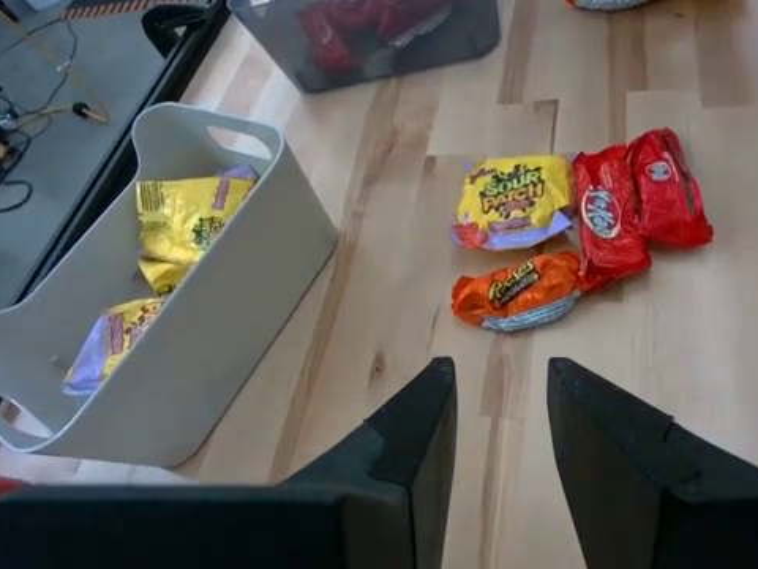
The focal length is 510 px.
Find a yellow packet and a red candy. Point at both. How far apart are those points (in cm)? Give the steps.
Yellow packet: at (517, 188), depth ≈ 30.0 cm
Red candy: at (615, 250), depth ≈ 26.3 cm
Offset across the image ≈ 6.0 cm
Depth offset = 30.0 − 26.3 = 3.7 cm
Straight-line distance = √(offset across the image² + depth offset²) = √(6.0² + 3.7²) = 7.0 cm
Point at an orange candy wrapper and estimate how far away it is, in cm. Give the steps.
Position in the image: (512, 299)
Edge pixels: (455, 314), (578, 279)
Span in pixels = √((578 − 455)² + (314 − 279)²) = 128 px
Real span ≈ 6.6 cm
Distance from the camera = focal length × real span ÷ span in pixels = 510 × 6.6 ÷ 128 = 26.3 cm
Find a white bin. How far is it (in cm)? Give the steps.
Position in the image: (141, 424)
Edge pixels: (12, 448), (289, 152)
Span in pixels = √((289 − 12)² + (448 − 152)²) = 405 px
Real span ≈ 18.1 cm
Distance from the camera = focal length × real span ÷ span in pixels = 510 × 18.1 ÷ 405 = 22.8 cm
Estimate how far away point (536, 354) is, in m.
0.260
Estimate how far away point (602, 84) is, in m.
0.341
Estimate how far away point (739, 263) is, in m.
0.254
